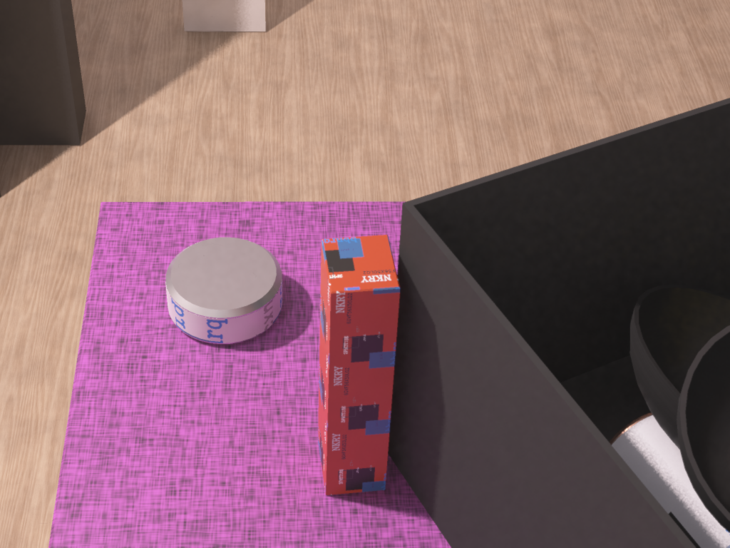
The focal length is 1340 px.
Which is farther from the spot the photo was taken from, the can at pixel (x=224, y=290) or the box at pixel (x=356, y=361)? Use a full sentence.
Of the two, the can at pixel (x=224, y=290) and the box at pixel (x=356, y=361), the farther is the can.

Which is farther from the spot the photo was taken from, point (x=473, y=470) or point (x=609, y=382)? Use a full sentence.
Of the two, point (x=473, y=470) and point (x=609, y=382), the farther is point (x=609, y=382).

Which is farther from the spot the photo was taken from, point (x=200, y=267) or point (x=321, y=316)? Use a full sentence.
Of the two, point (x=200, y=267) and point (x=321, y=316), the farther is point (x=200, y=267).

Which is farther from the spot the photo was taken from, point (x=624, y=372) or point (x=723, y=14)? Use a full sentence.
Of the two, point (x=624, y=372) and point (x=723, y=14), the farther is point (x=723, y=14).

